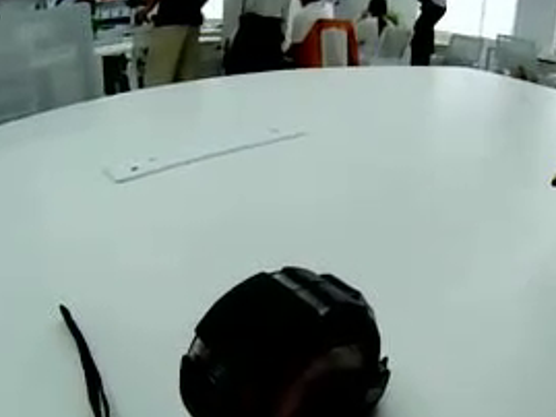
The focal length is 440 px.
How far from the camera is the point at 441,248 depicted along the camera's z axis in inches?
13.47

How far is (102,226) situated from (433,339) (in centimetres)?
31.0

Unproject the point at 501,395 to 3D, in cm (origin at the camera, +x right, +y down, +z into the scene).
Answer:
(11.8, 10.3, 20.1)

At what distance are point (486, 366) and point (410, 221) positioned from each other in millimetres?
182

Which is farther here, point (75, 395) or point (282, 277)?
point (75, 395)

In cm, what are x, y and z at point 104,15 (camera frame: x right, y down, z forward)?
(-239.2, -248.2, 502.4)

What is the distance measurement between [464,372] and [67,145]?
650mm

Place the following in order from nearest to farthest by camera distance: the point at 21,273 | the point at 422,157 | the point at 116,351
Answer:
the point at 116,351 < the point at 21,273 < the point at 422,157

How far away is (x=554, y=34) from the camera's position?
14.581 ft

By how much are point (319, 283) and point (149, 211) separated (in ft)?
0.95

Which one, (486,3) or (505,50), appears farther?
(486,3)

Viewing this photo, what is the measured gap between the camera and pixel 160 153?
0.58 m

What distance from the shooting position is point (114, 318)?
27.8 centimetres

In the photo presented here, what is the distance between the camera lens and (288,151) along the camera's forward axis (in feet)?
1.85

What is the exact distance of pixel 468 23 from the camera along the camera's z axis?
17.958ft

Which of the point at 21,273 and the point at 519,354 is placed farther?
the point at 21,273

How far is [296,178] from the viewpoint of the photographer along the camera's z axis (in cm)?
48.3

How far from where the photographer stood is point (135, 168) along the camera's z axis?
0.53 metres

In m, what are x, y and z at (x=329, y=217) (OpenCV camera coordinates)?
(0.047, 0.009, 0.397)

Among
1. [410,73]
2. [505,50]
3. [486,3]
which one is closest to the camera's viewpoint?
[410,73]

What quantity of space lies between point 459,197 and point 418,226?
0.09 meters

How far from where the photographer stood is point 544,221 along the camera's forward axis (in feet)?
1.25

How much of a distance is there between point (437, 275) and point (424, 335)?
69 mm
